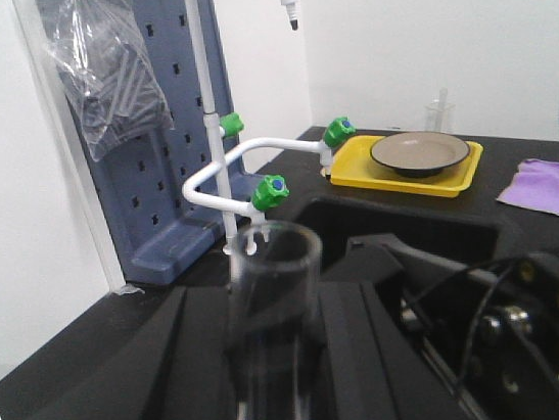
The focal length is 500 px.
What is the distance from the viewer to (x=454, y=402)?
0.266 feet

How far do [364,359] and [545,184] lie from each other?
3.725 ft

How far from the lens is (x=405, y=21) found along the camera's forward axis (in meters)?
1.299

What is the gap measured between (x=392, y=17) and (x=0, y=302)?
1.105 m

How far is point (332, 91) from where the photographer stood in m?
1.495

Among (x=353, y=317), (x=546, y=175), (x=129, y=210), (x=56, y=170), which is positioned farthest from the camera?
(x=546, y=175)

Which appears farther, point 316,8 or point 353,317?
point 316,8

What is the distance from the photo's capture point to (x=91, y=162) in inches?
32.34

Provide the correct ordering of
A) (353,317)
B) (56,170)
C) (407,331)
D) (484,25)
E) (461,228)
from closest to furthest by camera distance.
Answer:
1. (353,317)
2. (407,331)
3. (56,170)
4. (461,228)
5. (484,25)

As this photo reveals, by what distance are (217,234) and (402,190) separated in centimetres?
43.1

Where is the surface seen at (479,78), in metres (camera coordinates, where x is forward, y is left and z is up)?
(1.284, -0.508, 0.335)

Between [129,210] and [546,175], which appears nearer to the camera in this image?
[129,210]

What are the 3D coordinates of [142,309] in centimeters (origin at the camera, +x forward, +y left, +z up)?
(87.1, 23.6, -17.1)

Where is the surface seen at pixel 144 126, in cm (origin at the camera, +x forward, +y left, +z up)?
(83.3, 22.5, 13.9)

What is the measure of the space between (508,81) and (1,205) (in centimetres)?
114.9

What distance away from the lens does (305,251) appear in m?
0.101

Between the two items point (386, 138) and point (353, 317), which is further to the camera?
point (386, 138)

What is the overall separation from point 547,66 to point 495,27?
0.506 ft

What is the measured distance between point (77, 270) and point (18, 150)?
0.231 m

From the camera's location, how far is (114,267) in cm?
91.3

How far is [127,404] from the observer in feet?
0.250

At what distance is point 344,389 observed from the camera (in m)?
0.083

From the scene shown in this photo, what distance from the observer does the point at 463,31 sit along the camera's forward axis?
1.246m
